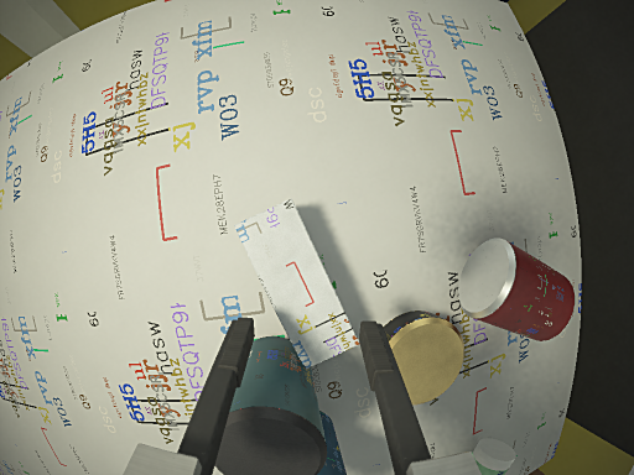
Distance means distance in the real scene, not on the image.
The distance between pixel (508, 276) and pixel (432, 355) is 0.091 m.
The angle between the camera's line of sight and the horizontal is 85°.
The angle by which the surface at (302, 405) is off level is 90°.
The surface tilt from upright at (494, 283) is 0°.
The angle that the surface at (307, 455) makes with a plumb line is 90°.
